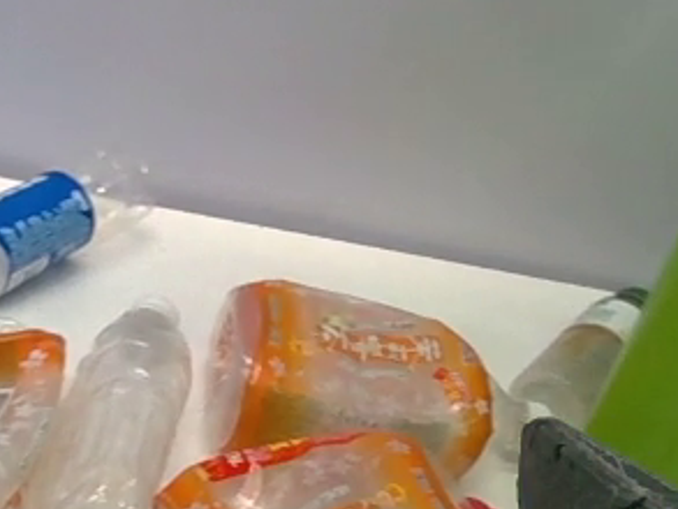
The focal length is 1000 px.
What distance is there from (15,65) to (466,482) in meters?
0.40

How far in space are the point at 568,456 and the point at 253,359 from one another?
0.39m

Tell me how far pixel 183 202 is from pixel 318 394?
27.7 cm

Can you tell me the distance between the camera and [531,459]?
145mm

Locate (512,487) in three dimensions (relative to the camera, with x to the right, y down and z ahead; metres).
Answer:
(0.100, 0.136, 0.585)

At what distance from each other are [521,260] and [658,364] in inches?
12.98

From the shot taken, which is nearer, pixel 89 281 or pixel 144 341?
pixel 144 341

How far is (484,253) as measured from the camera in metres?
0.80

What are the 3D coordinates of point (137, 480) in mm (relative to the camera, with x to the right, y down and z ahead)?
(-89, 100, 432)

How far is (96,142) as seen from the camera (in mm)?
708

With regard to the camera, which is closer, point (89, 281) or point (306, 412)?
point (306, 412)

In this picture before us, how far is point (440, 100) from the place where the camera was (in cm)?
71.6

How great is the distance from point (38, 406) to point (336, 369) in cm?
15.6

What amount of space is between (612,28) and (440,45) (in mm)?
114

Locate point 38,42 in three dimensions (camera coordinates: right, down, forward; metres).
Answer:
(-0.202, -0.141, 0.663)

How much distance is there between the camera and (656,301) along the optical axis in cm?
47.4

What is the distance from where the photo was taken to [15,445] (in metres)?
0.44

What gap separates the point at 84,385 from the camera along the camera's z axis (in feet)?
1.57

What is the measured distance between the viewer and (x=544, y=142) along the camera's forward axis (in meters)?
0.74

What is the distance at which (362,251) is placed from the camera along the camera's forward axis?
0.76 metres
